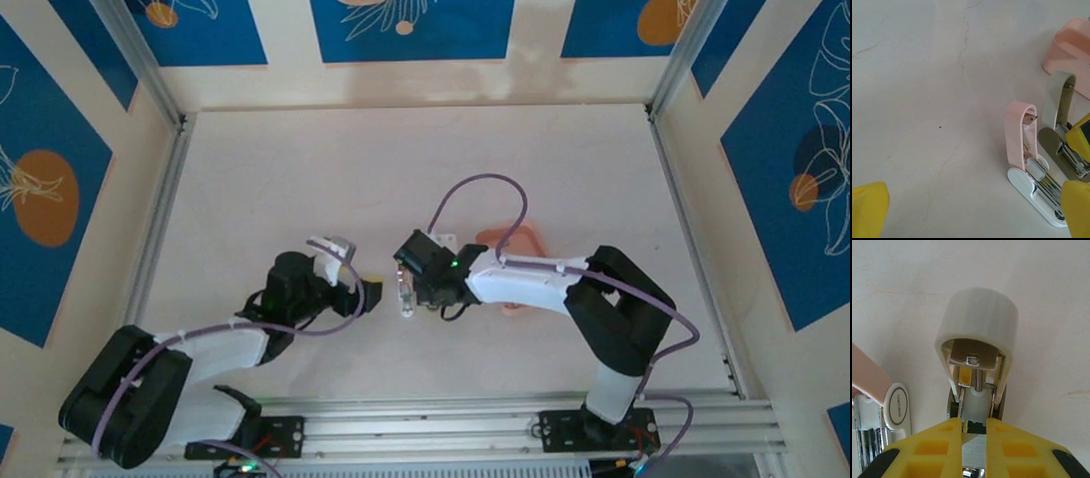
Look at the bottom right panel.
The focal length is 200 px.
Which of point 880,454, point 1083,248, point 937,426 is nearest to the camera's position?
point 880,454

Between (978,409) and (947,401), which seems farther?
(947,401)

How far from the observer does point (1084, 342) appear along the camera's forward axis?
0.358 feet

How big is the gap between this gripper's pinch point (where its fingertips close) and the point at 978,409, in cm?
0.9

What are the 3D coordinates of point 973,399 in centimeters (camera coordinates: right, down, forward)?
(0.1, 1.9, 9.4)

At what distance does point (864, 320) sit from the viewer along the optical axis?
12.5 cm

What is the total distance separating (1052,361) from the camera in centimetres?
11.1

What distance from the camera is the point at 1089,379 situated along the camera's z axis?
0.109 m

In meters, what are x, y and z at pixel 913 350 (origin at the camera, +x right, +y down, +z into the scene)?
(-0.036, -0.005, 0.121)

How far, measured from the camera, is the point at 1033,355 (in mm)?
113

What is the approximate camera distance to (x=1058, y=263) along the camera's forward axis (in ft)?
0.360

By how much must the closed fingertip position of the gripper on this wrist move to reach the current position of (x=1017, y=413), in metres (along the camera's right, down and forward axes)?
(0.026, -0.001, 0.021)

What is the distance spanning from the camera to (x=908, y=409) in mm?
119

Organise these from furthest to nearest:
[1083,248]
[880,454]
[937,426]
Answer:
[1083,248] → [937,426] → [880,454]

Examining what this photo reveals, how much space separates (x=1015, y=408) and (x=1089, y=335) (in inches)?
2.32

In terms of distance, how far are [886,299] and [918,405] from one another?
0.070 meters

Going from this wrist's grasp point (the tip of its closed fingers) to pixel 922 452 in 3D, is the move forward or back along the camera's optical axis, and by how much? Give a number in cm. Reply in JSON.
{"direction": "back", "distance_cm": 2.4}

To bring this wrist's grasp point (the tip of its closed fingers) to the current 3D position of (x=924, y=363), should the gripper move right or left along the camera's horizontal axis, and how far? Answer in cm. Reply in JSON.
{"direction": "left", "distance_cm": 3.1}

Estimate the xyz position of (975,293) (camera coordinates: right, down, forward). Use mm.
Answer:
(1, -17, 51)

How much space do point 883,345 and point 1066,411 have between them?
4.64 inches

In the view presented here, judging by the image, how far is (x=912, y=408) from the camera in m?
0.122

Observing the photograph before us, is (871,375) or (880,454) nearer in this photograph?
(880,454)

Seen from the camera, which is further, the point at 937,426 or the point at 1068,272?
the point at 1068,272

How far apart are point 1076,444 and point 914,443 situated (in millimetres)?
93

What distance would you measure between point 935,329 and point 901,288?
3.4 cm

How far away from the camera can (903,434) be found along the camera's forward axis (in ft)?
0.374

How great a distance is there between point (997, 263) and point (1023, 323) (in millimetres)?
39
